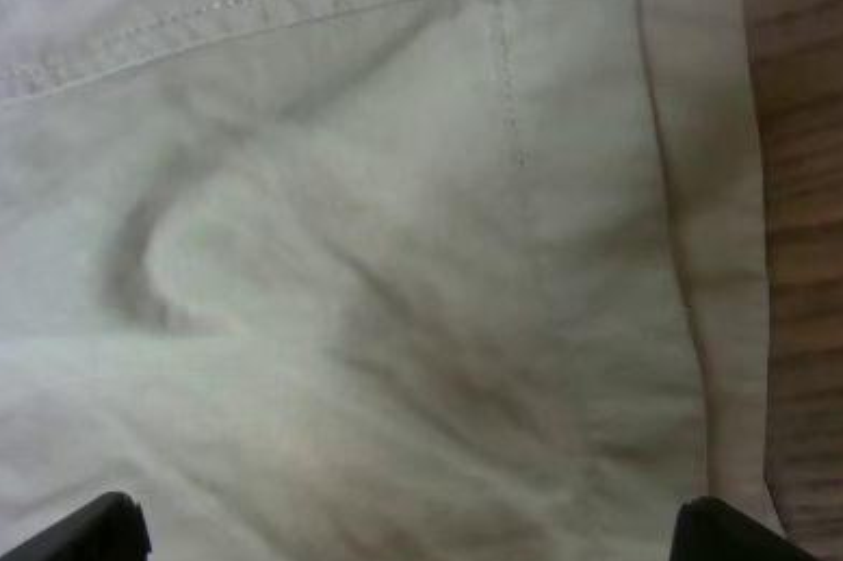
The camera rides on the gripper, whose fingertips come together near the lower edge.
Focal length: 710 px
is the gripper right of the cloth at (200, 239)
yes

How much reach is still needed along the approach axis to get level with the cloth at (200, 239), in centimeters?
about 10.0 centimeters

